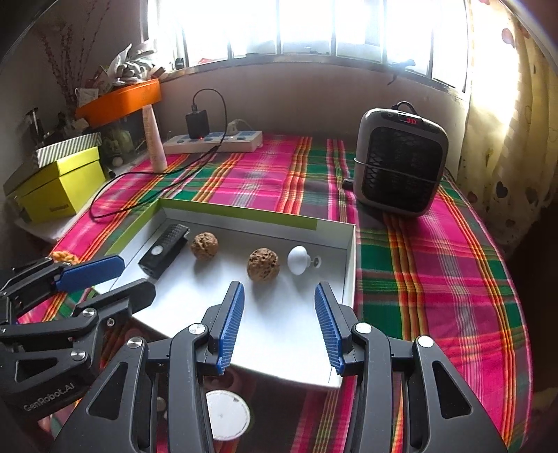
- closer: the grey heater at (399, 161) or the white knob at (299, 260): the white knob
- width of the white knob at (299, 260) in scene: 2.1 cm
